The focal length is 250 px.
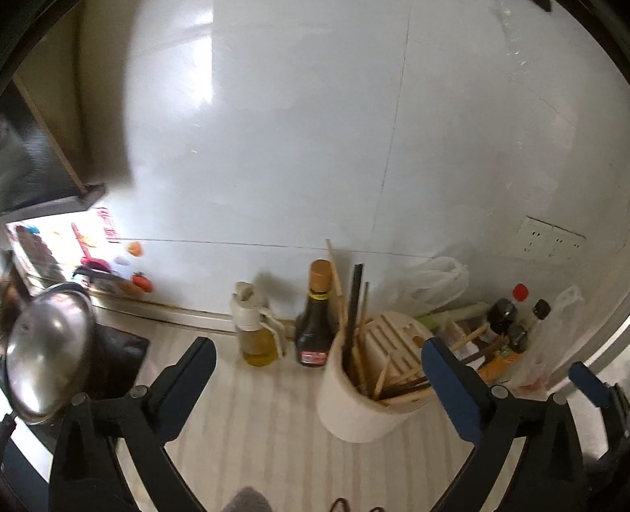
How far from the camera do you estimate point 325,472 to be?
280 mm

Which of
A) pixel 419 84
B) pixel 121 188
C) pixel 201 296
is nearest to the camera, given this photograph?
pixel 419 84

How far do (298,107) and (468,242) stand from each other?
293mm

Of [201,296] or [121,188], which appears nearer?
[121,188]

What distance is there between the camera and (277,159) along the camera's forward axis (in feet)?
0.865

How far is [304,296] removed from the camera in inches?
15.99

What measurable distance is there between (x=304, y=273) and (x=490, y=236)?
29.4cm

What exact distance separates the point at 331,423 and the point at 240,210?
31.9 centimetres

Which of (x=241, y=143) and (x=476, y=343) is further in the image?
(x=476, y=343)

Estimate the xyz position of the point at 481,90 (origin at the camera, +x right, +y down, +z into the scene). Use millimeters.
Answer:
(183, -187, 187)

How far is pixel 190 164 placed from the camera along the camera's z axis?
0.266 meters

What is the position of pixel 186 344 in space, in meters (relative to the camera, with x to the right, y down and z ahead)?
(-0.256, 0.174, 0.428)

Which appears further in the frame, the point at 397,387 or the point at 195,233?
the point at 195,233

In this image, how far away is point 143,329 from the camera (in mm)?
436

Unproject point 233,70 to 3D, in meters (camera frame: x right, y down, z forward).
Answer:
(-0.085, -0.193, 0.198)

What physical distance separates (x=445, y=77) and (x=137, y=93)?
0.353 metres

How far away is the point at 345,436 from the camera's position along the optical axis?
301mm

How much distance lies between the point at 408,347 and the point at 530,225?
280 millimetres

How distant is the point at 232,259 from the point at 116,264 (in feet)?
0.880

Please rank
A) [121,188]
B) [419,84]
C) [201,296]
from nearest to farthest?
1. [419,84]
2. [121,188]
3. [201,296]

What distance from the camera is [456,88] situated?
0.633ft

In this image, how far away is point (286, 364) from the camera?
0.423 metres

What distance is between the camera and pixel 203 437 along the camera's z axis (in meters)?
0.298
